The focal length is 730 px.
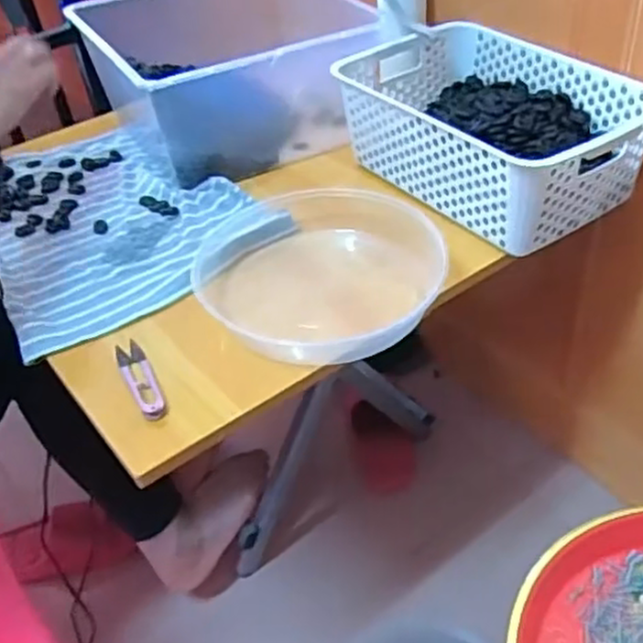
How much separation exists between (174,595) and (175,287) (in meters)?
0.49

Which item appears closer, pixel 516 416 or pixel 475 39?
pixel 475 39

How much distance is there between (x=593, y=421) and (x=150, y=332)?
675 millimetres

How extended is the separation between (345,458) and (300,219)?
484 mm

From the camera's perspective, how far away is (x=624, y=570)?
0.44 metres

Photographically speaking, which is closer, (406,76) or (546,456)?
(406,76)

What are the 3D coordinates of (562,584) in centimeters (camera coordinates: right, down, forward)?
(15.0, 16.4, 44.5)

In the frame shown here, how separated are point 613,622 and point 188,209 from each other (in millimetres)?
636

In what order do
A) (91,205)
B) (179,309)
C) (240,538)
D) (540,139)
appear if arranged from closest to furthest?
1. (179,309)
2. (540,139)
3. (91,205)
4. (240,538)

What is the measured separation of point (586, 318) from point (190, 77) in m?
0.60

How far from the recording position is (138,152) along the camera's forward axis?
101.7 centimetres

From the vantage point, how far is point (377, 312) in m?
0.73

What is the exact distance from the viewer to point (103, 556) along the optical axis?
3.425ft

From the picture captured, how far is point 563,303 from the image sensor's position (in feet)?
3.32

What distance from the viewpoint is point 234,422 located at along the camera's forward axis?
59.2cm

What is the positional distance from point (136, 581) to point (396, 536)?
0.38 meters

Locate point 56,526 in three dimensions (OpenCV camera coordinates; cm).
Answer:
(-37.6, 29.1, 104.7)

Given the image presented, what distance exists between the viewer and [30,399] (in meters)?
0.90

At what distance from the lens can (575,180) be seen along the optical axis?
69.1 cm

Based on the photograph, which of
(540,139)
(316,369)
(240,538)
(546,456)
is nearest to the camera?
(316,369)

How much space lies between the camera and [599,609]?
1.408 feet

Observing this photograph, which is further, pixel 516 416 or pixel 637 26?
pixel 516 416

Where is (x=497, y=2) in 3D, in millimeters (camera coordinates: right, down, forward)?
(231, -417, 956)
